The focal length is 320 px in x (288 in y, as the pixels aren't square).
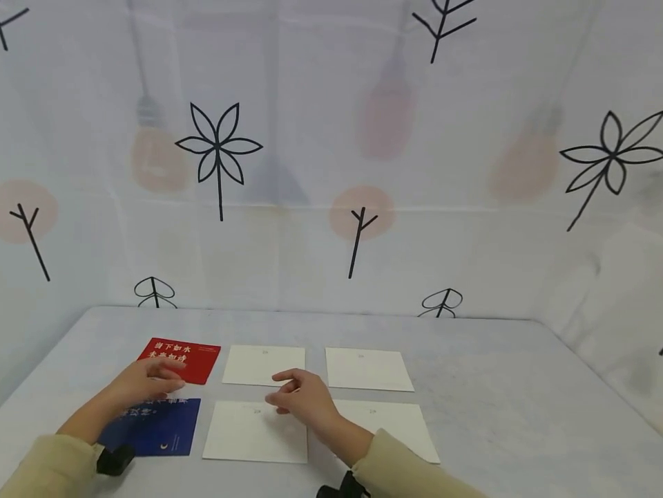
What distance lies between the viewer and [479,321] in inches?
30.51

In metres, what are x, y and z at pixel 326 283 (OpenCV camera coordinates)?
(-0.012, 0.080, 0.687)

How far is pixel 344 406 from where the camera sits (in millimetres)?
525

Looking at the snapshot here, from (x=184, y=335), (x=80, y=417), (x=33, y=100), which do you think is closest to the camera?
(x=80, y=417)

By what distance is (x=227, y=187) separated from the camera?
54.8 cm

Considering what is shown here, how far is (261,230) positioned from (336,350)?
29.1 centimetres

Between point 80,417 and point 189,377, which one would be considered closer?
point 80,417

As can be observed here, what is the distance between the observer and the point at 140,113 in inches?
18.63

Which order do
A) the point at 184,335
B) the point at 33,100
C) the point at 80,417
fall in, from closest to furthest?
the point at 80,417 → the point at 33,100 → the point at 184,335

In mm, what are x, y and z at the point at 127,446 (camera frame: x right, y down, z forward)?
(-256, 278, 375)

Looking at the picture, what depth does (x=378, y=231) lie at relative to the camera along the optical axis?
0.631 m

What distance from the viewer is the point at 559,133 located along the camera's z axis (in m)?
0.561

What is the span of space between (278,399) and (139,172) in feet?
1.521

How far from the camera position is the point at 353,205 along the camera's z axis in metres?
0.594

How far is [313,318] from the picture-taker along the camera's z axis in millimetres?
714

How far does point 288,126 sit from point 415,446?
55.8cm

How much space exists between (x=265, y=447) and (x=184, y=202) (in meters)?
0.451

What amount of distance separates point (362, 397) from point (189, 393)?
28.3 centimetres

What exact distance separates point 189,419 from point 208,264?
0.305 m

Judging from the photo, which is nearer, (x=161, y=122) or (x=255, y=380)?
(x=161, y=122)

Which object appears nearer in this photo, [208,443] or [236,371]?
[208,443]

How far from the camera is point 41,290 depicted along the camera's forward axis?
52.9 cm

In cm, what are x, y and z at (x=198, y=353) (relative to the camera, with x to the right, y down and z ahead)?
(-24.8, 21.6, 57.5)
